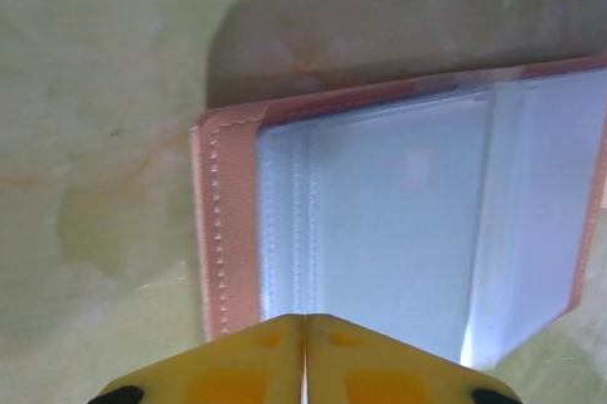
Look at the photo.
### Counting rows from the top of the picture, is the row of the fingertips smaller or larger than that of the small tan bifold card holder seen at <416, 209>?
The row number is larger for the fingertips.

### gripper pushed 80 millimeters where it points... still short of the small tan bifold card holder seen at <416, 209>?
no

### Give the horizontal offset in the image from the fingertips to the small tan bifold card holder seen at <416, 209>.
About 2.7 centimeters right, I think.

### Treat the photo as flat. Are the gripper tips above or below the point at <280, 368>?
In the photo, the gripper tips are above the point at <280, 368>.

